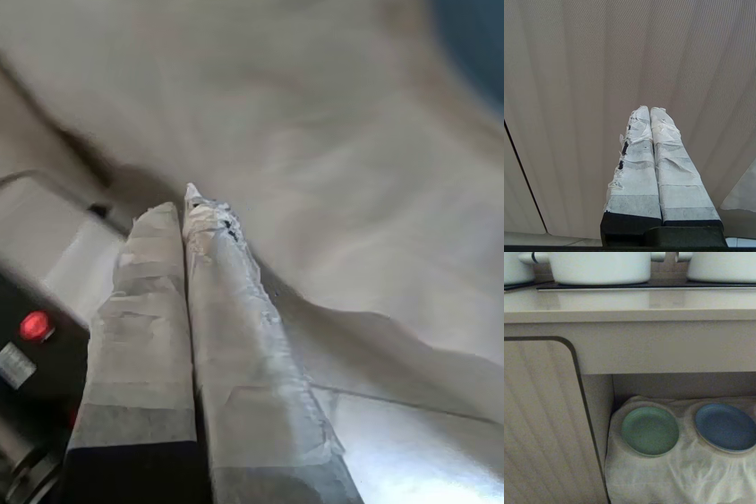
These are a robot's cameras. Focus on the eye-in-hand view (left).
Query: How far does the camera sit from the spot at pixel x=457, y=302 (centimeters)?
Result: about 30.7 cm
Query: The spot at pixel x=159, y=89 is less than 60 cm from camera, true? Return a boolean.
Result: true
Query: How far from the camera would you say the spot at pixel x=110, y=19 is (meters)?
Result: about 0.332 m
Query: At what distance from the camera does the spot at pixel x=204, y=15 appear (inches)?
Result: about 12.8 in
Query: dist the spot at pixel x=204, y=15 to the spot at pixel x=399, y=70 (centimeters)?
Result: about 11.1 cm
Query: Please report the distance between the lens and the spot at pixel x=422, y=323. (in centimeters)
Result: about 33.1 cm
